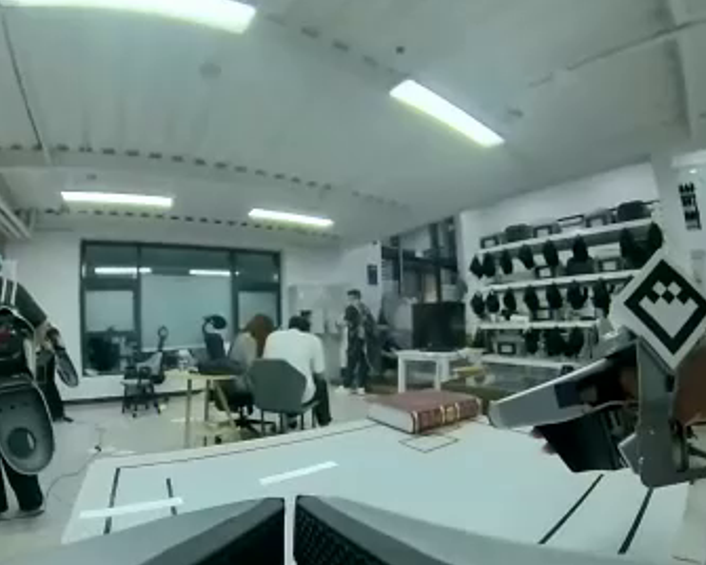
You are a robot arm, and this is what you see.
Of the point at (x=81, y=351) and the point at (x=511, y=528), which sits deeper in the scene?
Farther: the point at (x=81, y=351)
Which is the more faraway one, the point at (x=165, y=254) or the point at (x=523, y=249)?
The point at (x=165, y=254), it's more distant.
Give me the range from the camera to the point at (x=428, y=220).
5.13 metres, roughly.
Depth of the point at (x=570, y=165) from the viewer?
3.61 metres or so.
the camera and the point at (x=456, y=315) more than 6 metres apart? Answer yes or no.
no
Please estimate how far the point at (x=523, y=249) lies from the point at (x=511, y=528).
About 3.39 metres.
